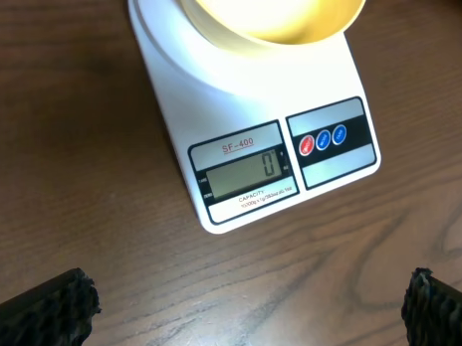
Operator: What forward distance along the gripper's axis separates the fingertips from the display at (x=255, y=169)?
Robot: 133 millimetres
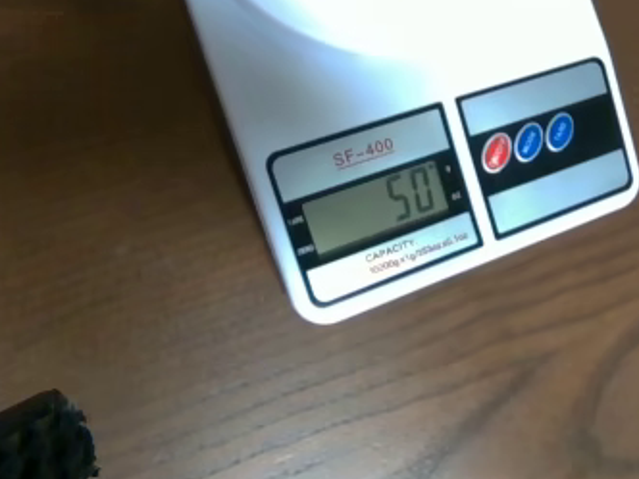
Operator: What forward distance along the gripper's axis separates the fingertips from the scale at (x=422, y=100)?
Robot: 150 millimetres
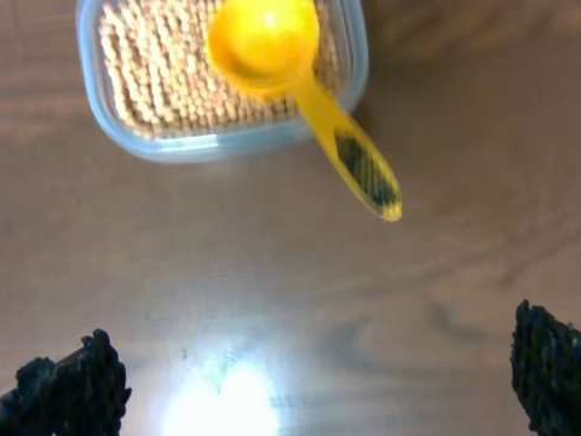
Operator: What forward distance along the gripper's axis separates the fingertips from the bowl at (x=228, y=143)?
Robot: 142 millimetres
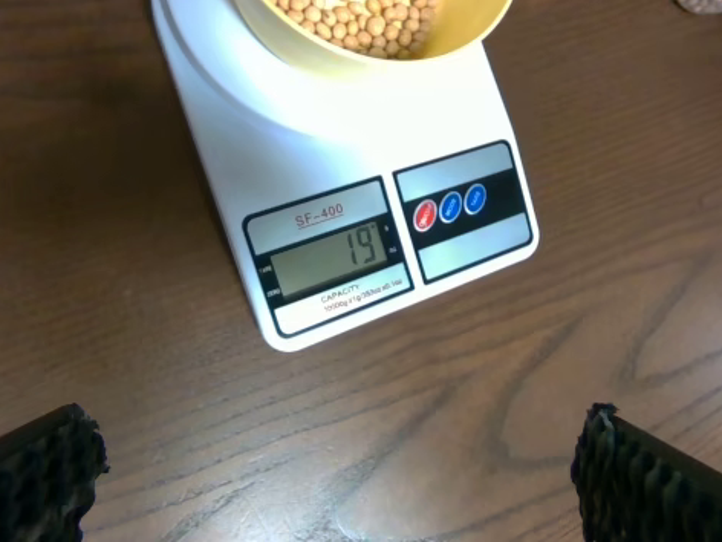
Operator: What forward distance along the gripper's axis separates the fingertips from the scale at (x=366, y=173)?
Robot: 151 millimetres
